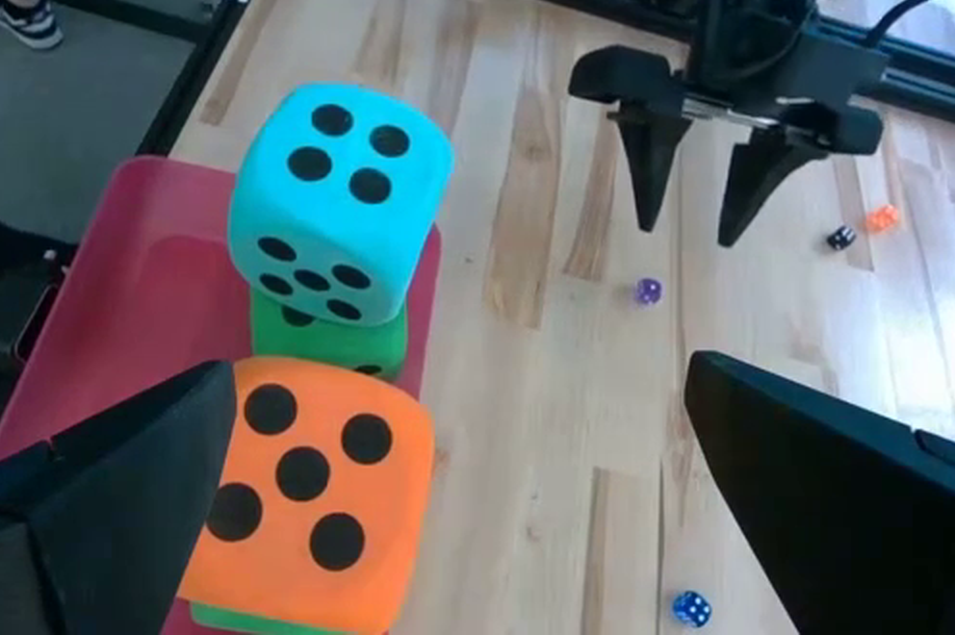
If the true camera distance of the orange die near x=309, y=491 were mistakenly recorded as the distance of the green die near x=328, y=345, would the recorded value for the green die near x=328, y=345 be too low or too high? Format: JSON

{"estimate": "too low"}

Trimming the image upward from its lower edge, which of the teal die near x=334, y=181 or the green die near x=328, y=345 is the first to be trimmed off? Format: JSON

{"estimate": "the green die"}

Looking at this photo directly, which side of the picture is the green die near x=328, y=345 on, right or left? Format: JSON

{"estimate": "left"}

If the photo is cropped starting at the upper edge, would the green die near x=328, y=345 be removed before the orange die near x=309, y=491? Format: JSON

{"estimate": "yes"}

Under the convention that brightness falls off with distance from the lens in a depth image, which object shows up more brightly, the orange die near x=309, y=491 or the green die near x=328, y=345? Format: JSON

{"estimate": "the orange die"}

